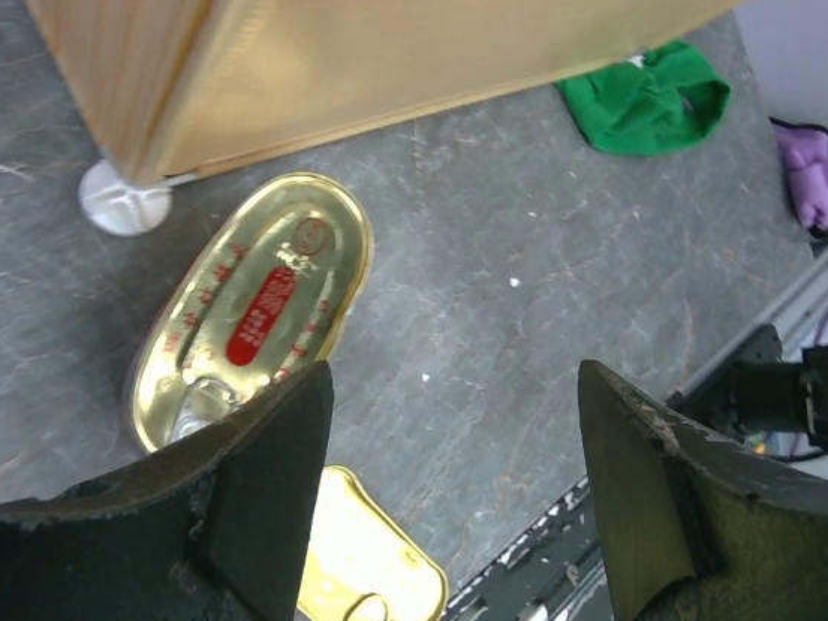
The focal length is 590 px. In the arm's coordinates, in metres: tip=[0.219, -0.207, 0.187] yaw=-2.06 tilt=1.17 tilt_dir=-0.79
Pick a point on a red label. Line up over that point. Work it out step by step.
Red label: at (277, 288)
Where the gripper would land: (251, 391)
Error right in the picture ~ -0.002 m
Error up in the picture ~ 0.045 m
Picture right, in the arm's axes = (cos(yaw), sin(yaw)) = (cos(-2.06), sin(-2.06)) = (-0.470, -0.883)
Picture up, in the arm's axes = (-sin(yaw), cos(yaw)) = (0.883, -0.470)
Move = error right * picture right + error up * picture up = -0.002 * (-0.470, -0.883) + 0.045 * (0.883, -0.470) = (0.041, -0.019) m
Target = tip + move = (0.219, -0.207) + (0.041, -0.019) = (0.260, -0.226) m
Length of the move = sqrt(0.041**2 + (-0.019)**2) = 0.045 m
Lined up before moving (within 0.02 m)? 0.045 >= 0.02, so no
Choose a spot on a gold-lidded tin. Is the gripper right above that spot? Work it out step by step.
Gold-lidded tin: at (373, 593)
Where the gripper would land: (251, 391)
Error right in the picture ~ 0.048 m
Error up in the picture ~ -0.091 m
Picture right, in the arm's axes = (cos(yaw), sin(yaw)) = (cos(-2.06), sin(-2.06)) = (-0.470, -0.883)
Picture up, in the arm's axes = (-sin(yaw), cos(yaw)) = (0.883, -0.470)
Move = error right * picture right + error up * picture up = 0.048 * (-0.470, -0.883) + (-0.091) * (0.883, -0.470) = (-0.103, 0.000) m
Target = tip + move = (0.219, -0.207) + (-0.103, 0.000) = (0.116, -0.207) m
Length of the move = sqrt((-0.103)**2 + 0.000**2) = 0.103 m
Lined up (within 0.02 m)? 0.103 >= 0.02, so no
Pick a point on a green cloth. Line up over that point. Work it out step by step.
Green cloth: at (656, 108)
Where the gripper would land: (251, 391)
Error right in the picture ~ 0.301 m
Error up in the picture ~ 0.231 m
Picture right, in the arm's axes = (cos(yaw), sin(yaw)) = (cos(-2.06), sin(-2.06)) = (-0.470, -0.883)
Picture up, in the arm's axes = (-sin(yaw), cos(yaw)) = (0.883, -0.470)
Move = error right * picture right + error up * picture up = 0.301 * (-0.470, -0.883) + 0.231 * (0.883, -0.470) = (0.063, -0.374) m
Target = tip + move = (0.219, -0.207) + (0.063, -0.374) = (0.282, -0.581) m
Length of the move = sqrt(0.063**2 + (-0.374)**2) = 0.379 m
Lined up before moving (within 0.02 m)? 0.379 >= 0.02, so no
